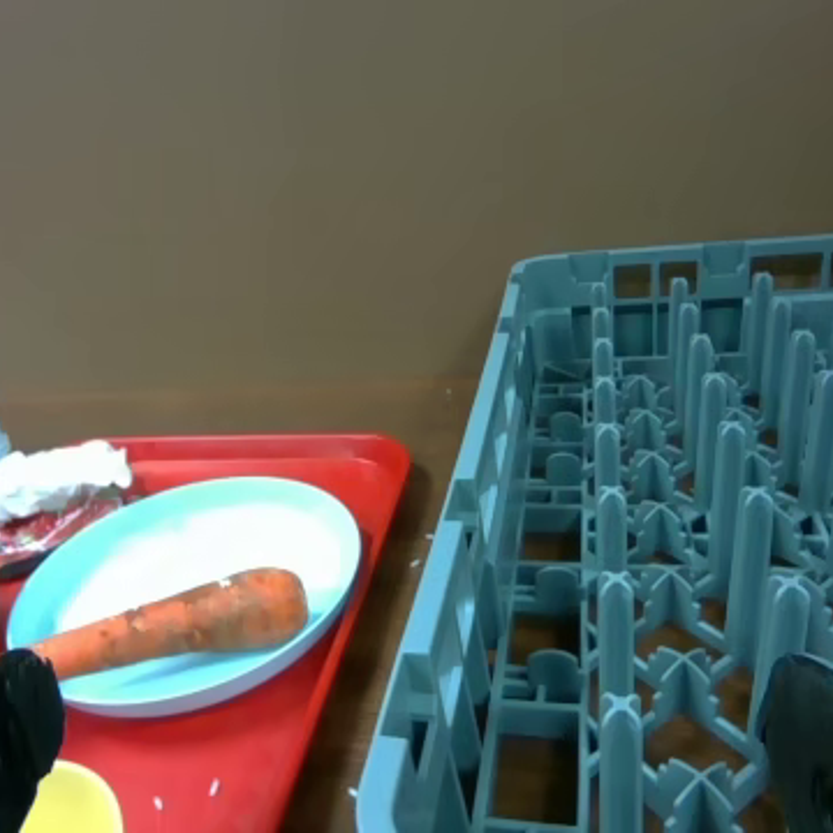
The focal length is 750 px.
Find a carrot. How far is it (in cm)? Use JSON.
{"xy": [174, 625], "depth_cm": 33.6}
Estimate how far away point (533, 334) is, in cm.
55.9
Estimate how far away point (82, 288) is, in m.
0.667
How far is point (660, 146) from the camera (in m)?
0.528
